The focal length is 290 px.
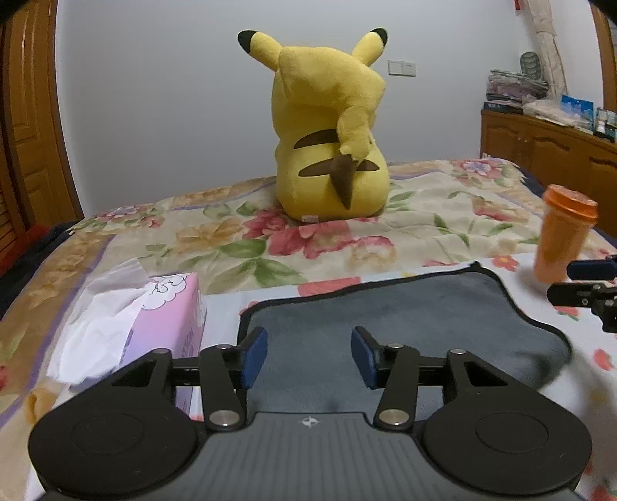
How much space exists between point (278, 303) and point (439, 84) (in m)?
1.684

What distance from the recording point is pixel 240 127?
1.306 meters

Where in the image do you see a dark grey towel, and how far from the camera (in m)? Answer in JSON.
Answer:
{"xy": [385, 308], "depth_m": 0.284}

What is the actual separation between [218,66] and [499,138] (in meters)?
1.630

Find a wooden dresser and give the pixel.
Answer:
[551, 147]

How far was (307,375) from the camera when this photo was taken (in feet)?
0.702

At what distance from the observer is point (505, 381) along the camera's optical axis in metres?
0.067

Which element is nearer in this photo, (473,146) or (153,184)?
(153,184)

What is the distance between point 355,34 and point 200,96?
0.867 m

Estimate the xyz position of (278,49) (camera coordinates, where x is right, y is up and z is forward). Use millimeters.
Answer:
(-72, 477, 493)

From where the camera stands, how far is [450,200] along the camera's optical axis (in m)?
0.609

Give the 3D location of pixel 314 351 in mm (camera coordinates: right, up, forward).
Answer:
(3, -73, 238)

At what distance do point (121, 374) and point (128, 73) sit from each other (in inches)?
65.36

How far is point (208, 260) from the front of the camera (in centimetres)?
45.4

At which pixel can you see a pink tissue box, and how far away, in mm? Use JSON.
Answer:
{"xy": [162, 319], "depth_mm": 213}

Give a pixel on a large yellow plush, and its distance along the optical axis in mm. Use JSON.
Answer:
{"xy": [327, 126], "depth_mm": 474}

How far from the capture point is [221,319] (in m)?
0.301

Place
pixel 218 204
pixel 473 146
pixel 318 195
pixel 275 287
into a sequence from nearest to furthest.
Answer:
pixel 275 287, pixel 318 195, pixel 218 204, pixel 473 146

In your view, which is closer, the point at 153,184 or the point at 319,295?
the point at 319,295

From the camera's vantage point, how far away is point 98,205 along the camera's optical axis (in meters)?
1.340

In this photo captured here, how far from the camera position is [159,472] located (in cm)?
3.7
